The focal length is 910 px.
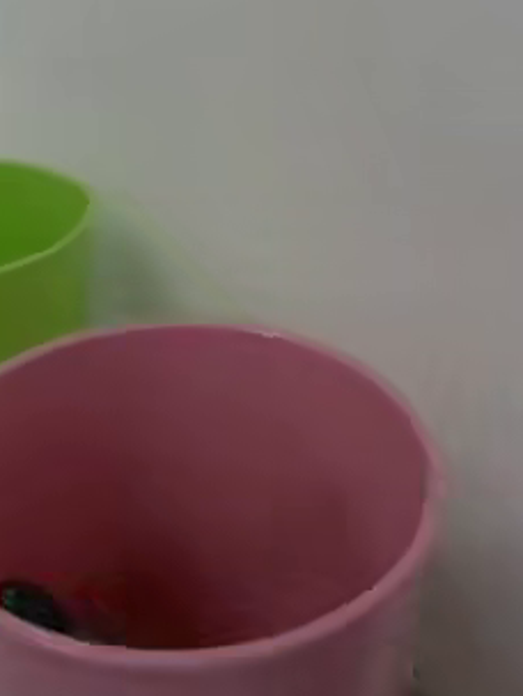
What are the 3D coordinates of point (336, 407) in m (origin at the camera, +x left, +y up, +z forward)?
(-0.028, -0.021, 0.346)

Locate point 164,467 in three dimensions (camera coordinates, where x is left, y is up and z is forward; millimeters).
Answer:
(41, -48, 386)

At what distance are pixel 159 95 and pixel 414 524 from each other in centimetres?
26.6

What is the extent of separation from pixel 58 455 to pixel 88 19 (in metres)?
0.253

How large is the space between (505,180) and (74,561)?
23.3cm

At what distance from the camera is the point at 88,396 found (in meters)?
0.356

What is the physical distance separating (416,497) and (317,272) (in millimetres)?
150

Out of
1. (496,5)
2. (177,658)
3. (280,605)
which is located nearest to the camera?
(177,658)

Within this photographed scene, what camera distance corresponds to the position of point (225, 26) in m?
0.406

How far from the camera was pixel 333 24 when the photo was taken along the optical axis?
1.189 ft

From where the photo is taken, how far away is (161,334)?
0.356 m

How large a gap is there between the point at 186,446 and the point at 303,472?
50 mm

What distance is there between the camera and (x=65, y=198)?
497 millimetres

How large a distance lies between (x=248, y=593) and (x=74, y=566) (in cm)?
7.7

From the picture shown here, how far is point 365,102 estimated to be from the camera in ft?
1.201

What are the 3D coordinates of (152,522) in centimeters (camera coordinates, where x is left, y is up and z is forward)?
(4.7, -7.3, 40.1)

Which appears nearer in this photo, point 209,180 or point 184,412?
point 184,412

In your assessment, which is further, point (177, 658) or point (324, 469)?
point (324, 469)

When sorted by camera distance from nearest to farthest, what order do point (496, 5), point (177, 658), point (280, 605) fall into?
point (177, 658) < point (496, 5) < point (280, 605)

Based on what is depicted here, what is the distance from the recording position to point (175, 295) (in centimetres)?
51.2

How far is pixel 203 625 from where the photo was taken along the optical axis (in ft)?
1.418

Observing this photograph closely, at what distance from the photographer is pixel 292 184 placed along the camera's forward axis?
1.357 feet
